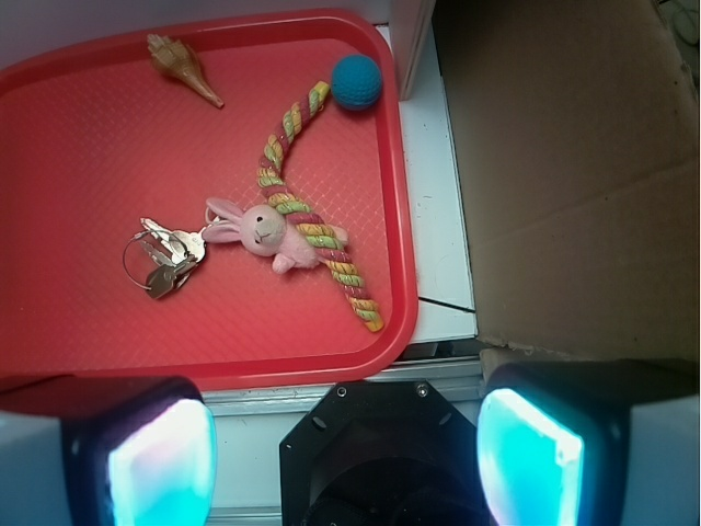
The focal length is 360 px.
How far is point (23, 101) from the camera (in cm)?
31.3
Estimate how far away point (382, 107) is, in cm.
29.4
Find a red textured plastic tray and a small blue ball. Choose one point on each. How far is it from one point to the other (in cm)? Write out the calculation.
Red textured plastic tray: pixel (87, 163), depth ≈ 30.7 cm
Small blue ball: pixel (358, 81), depth ≈ 27.6 cm
Difference across the image ≈ 24.3 cm
Depth difference = 30.7 - 27.6 = 3.1 cm
Straight-line distance = √(difference across the image² + depth difference²) = √(24.3² + 3.1²) = 24.5 cm
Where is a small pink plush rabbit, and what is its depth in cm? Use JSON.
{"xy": [260, 230], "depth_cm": 25.8}
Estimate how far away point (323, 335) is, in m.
0.29
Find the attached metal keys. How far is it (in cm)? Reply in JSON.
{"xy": [165, 260], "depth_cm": 29.4}
